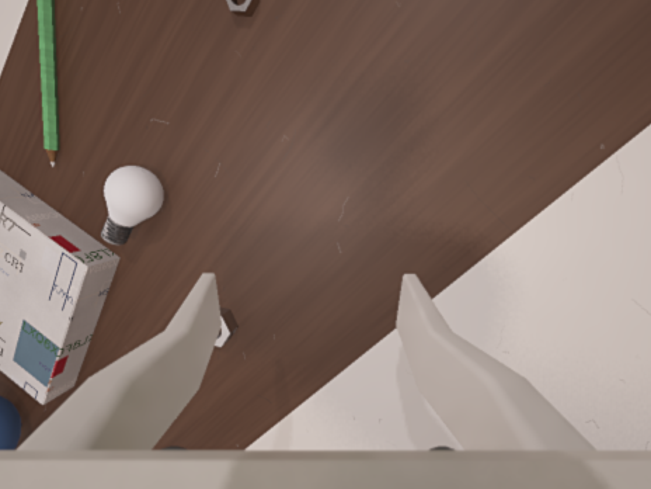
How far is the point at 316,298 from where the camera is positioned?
18.8 centimetres

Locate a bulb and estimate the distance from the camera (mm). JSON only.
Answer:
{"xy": [129, 201], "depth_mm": 177}

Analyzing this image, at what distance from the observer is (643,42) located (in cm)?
13.6

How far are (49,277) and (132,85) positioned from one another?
120 millimetres

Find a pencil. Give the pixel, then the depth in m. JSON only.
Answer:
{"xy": [47, 38], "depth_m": 0.195}

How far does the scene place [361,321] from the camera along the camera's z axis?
0.603 ft

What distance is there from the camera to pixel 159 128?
19.4cm

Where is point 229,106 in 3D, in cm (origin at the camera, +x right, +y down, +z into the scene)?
(-4.8, -6.8, 18.1)

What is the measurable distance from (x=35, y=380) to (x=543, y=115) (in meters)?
0.320

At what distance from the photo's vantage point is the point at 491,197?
0.517 ft

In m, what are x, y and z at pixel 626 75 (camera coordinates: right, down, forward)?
(0.109, -0.061, 0.139)

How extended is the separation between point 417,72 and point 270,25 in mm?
70

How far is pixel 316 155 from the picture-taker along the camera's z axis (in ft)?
0.571

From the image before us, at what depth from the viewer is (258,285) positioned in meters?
0.196

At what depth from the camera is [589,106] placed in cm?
14.3

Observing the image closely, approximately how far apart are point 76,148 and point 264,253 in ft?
0.432
